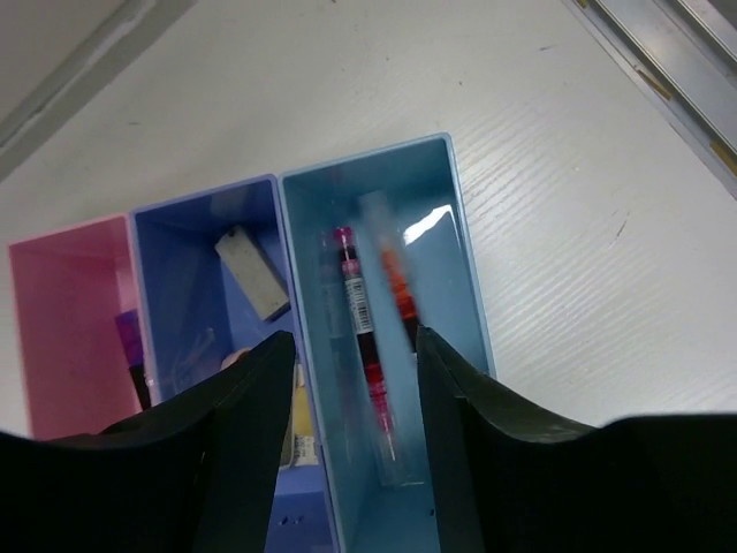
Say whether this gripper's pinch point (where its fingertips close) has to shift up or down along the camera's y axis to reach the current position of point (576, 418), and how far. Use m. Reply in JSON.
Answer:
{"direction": "down", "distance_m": 0.052}

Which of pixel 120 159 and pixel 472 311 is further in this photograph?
pixel 120 159

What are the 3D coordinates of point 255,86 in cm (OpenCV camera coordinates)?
(-7.2, -12.1, 28.3)

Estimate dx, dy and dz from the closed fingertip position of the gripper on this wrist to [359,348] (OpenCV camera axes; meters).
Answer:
(-0.001, 0.018, 0.100)

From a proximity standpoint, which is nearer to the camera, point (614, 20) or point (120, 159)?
point (614, 20)

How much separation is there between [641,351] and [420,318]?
112 millimetres

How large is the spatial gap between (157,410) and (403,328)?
0.175 meters

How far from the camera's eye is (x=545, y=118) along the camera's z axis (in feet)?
0.799

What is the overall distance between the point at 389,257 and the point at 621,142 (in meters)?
0.135

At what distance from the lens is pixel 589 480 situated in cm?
3.9

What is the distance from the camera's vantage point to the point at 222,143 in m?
0.286

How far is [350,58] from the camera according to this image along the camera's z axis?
27.0 cm

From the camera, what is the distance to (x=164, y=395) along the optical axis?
205mm

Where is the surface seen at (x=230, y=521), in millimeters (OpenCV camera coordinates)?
(-26, 44, 83)

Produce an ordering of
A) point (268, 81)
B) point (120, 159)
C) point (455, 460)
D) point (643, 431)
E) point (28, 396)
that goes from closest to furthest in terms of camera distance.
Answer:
1. point (643, 431)
2. point (455, 460)
3. point (28, 396)
4. point (268, 81)
5. point (120, 159)

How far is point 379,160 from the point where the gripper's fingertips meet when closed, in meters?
0.086

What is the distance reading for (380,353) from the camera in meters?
0.252

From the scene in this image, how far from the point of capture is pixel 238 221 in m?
0.251

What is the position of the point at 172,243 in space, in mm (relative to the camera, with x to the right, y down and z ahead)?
(-101, -18, 231)

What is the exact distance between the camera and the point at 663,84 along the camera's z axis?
0.765 feet

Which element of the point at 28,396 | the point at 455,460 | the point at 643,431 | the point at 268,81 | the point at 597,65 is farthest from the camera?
the point at 268,81

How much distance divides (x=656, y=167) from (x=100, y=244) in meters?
0.296

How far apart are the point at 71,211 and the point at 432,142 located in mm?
261

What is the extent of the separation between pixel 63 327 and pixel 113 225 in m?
0.068

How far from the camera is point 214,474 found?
7.5 cm

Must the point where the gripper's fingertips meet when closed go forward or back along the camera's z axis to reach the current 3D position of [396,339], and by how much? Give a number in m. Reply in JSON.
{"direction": "forward", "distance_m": 0.101}

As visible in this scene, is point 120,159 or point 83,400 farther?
point 120,159
